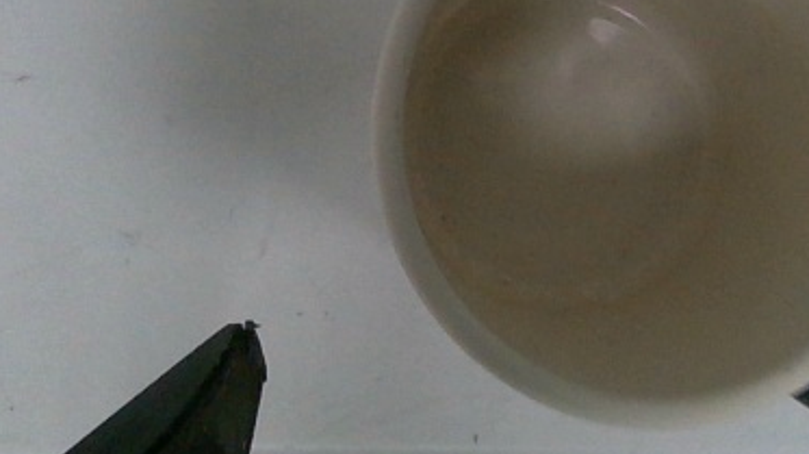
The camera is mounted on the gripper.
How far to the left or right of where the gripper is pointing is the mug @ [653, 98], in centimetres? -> right: 2.7 cm
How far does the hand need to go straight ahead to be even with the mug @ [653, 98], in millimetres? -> 119 mm
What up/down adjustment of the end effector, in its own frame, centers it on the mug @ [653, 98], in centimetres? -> down: 3.4 cm
